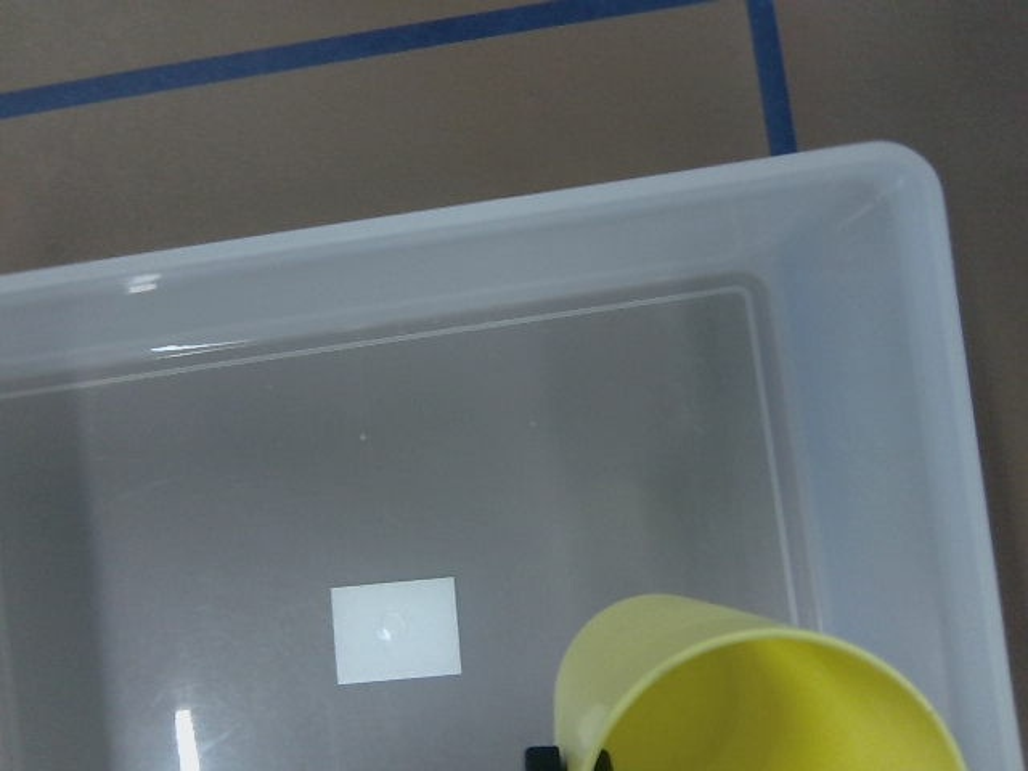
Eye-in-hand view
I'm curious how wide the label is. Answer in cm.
Approx. 4.4 cm
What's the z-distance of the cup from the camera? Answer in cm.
Approx. 21.1 cm
